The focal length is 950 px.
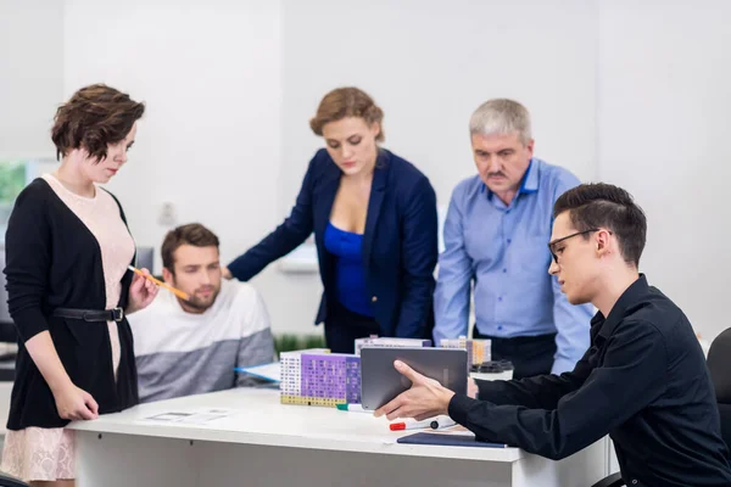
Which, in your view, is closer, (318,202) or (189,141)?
(318,202)

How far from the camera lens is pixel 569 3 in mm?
4535

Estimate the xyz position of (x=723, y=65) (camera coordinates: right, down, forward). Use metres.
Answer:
(1.58, -0.79, 4.20)

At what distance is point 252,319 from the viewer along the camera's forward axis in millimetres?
3264

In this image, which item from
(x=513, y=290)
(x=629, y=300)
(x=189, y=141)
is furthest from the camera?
(x=189, y=141)

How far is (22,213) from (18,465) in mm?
595

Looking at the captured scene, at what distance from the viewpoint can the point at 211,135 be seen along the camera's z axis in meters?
5.34

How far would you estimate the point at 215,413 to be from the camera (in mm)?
2336

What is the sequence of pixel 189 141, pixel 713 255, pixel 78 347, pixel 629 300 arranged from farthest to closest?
pixel 189 141, pixel 713 255, pixel 78 347, pixel 629 300

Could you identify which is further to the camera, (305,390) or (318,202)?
(318,202)

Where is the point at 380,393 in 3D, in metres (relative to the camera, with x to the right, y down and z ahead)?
(0.03, 0.32, 2.05)

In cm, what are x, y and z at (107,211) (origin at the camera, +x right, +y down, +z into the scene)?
(-63, -8, 232)

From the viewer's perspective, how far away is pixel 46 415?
218 centimetres

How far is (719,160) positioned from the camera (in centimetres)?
421

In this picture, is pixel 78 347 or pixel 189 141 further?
pixel 189 141

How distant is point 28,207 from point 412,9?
10.3 ft

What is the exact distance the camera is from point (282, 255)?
351 centimetres

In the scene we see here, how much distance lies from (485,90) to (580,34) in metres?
0.53

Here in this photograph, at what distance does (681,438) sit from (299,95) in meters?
3.65

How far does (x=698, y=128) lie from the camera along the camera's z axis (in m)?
4.25

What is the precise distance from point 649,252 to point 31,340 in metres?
3.04

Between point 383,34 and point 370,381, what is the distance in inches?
126

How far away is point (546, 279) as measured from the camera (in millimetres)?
2857
